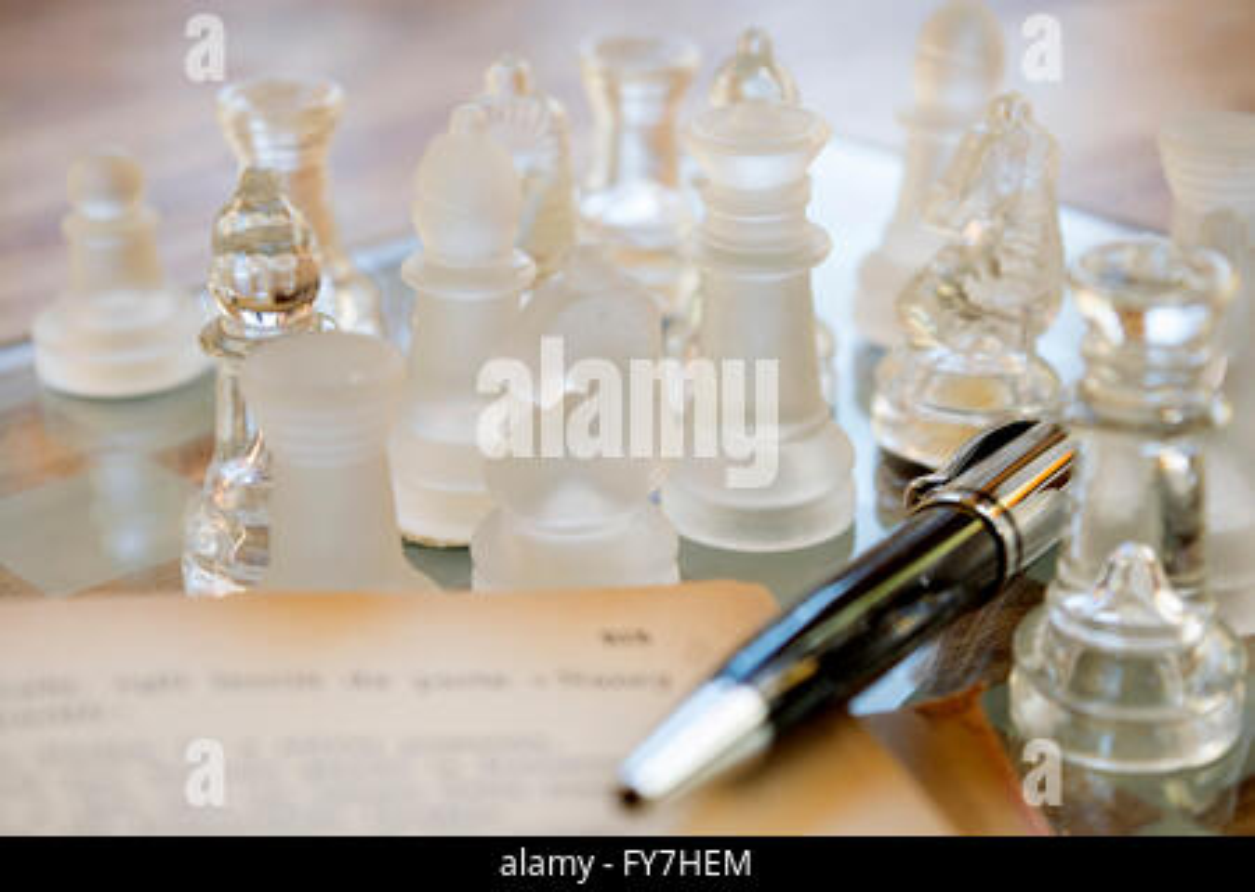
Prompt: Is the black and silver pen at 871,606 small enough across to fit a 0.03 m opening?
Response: Yes

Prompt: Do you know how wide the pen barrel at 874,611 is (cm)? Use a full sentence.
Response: From the image, the width of the pen barrel at 874,611 is estimated at 1.3 cm.

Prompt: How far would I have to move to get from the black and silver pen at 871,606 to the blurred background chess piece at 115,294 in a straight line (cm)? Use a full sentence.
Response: Measured in 3D, the distance from the black and silver pen at 871,606 to the blurred background chess piece at 115,294 is 18.9 cm.

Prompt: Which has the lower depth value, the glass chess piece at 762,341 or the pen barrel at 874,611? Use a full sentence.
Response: Of the two, the glass chess piece at 762,341 and the pen barrel at 874,611, the one nearest the camera is the pen barrel.

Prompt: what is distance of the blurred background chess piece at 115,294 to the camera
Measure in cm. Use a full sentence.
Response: The distance between the lens and the blurred background chess piece at 115,294 is 50.4 cm.

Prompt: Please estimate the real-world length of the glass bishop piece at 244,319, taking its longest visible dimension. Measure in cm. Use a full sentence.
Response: The true length of the glass bishop piece at 244,319, not its pixel size, is 6.0 cm.

